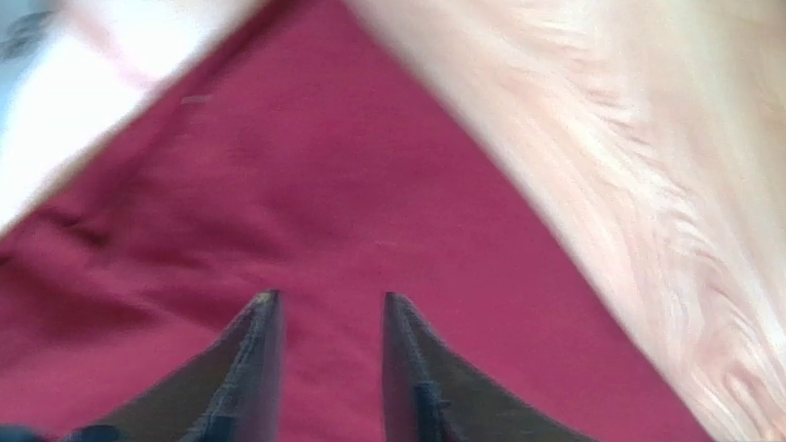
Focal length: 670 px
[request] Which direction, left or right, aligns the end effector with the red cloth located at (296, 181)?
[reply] Left.
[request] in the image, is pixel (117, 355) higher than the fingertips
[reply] No.
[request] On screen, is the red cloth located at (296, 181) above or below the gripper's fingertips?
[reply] In the picture, the red cloth located at (296, 181) is above the gripper's fingertips.
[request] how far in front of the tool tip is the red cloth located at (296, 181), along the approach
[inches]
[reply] The red cloth located at (296, 181): 3.7 in.
